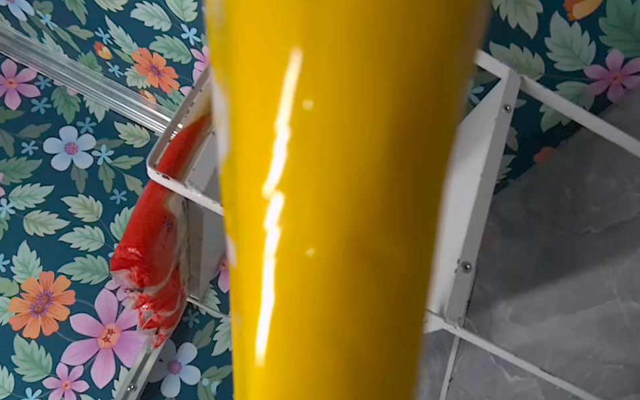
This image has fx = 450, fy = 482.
**Question:** What distance is pixel <103, 291> from the camera at?
A: 745 millimeters B: 402 millimeters
**Answer:** A

**Question:** distance camera pixel <631, 74>
A: 56 millimeters B: 117 millimeters C: 514 millimeters D: 245 millimeters
**Answer:** C

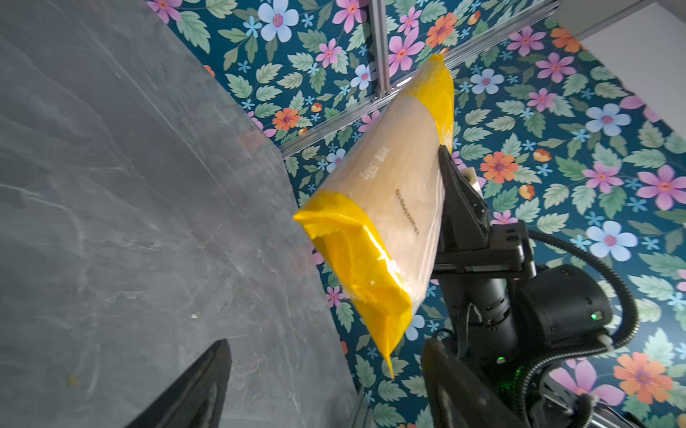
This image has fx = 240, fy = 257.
**Question:** What distance is pixel <217, 91> from the camera at?
A: 515 millimeters B: 276 millimeters C: 962 millimeters
**Answer:** A

**Question:** distance camera pixel <114, 202>
A: 113 millimeters B: 62 millimeters C: 208 millimeters
**Answer:** C

